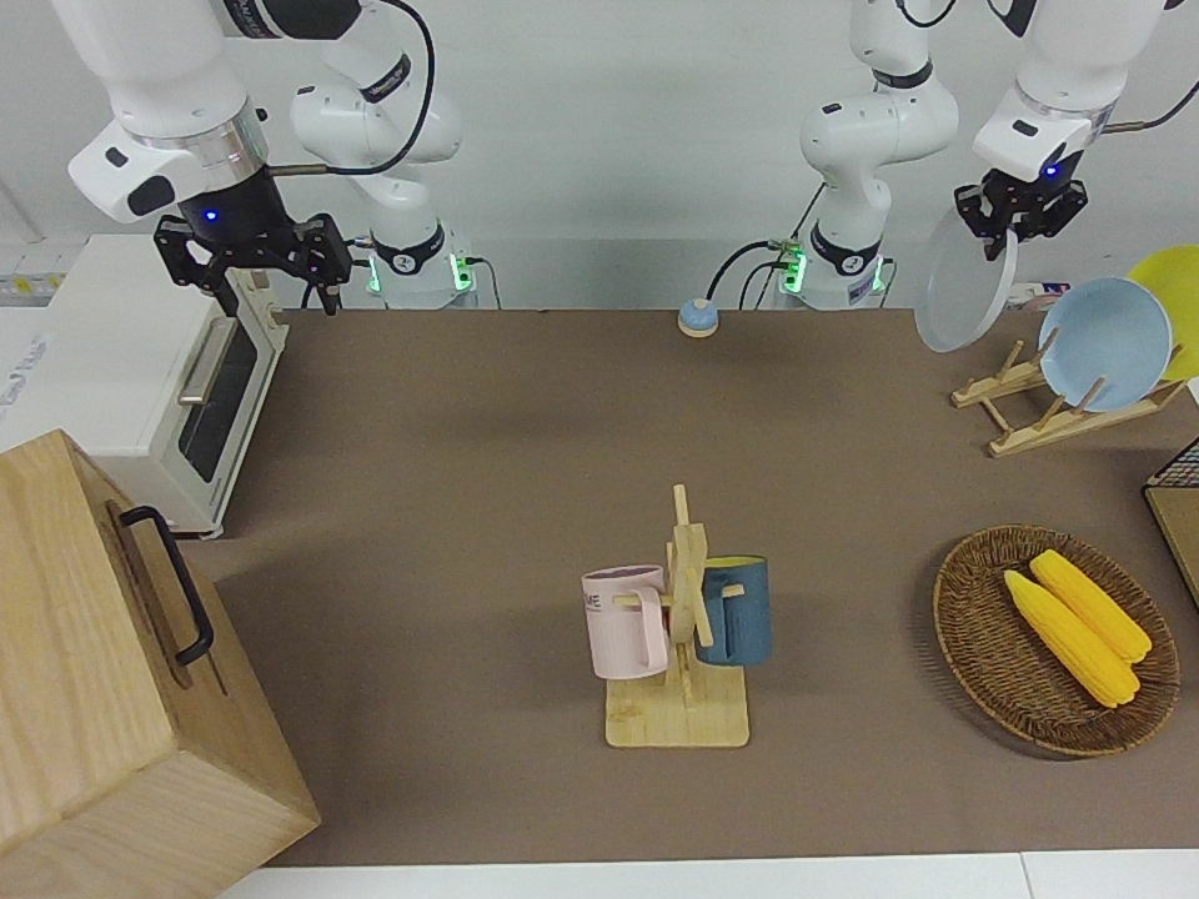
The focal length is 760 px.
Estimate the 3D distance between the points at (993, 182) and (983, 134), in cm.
9.6
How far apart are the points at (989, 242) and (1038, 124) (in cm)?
18.9
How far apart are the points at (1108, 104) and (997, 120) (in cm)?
8.7
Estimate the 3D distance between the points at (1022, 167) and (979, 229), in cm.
15.6
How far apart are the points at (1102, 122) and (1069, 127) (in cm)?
3.7
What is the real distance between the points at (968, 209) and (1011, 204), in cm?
4.0
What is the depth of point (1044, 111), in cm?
67.0
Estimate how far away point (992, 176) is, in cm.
77.7
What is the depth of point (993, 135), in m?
0.690
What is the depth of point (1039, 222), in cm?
82.7
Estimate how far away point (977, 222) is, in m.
0.821
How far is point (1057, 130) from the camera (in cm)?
67.1
